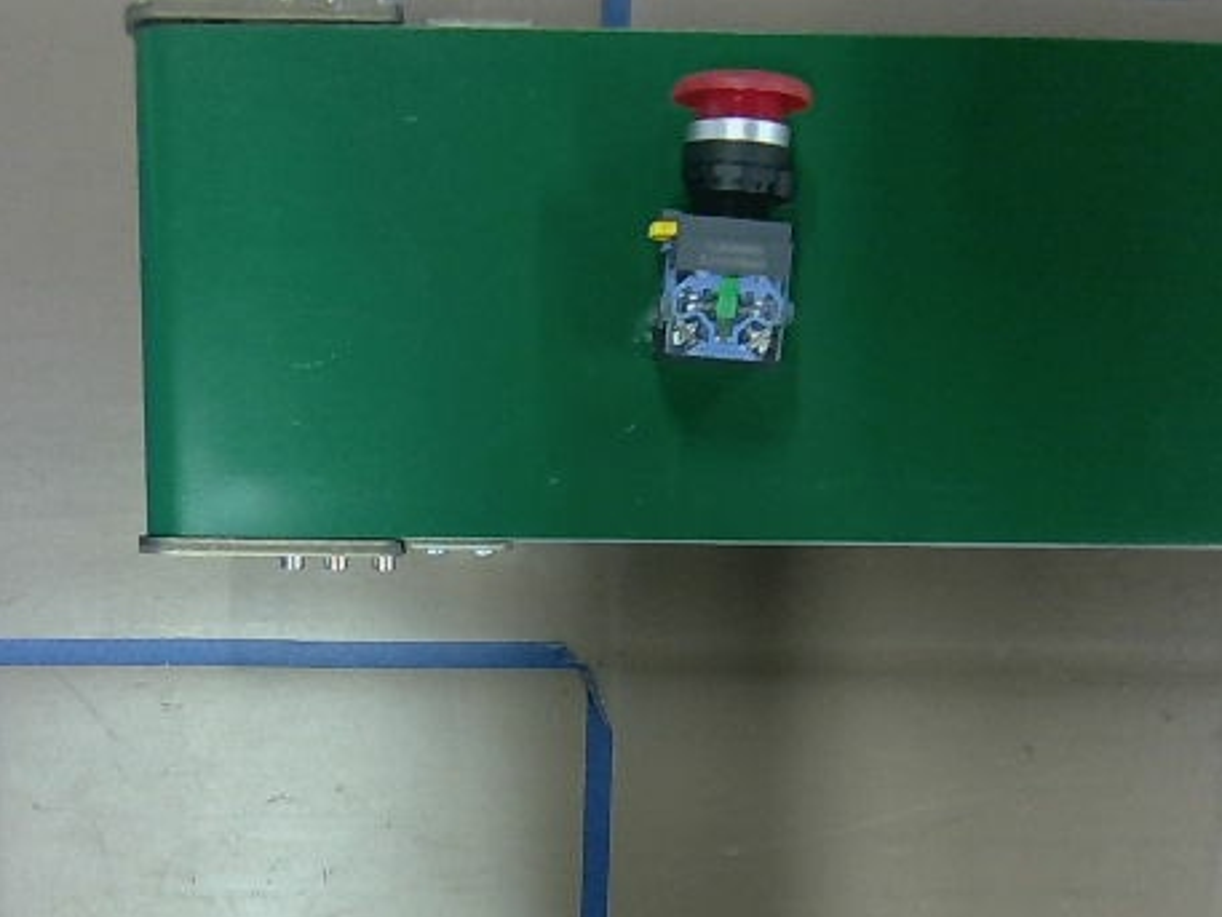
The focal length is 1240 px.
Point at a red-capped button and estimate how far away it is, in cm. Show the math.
Position in the image: (725, 92)
Opposite edges: (672, 94), (811, 94)
Span in the image = 811 - 672 = 139 px
Actual span ≈ 4.0 cm
Distance = focal length · actual span / span in the image = 1240 · 4.0 / 139 = 35.7 cm
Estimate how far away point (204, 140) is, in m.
0.366
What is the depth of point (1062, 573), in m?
0.458
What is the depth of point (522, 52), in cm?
36.5
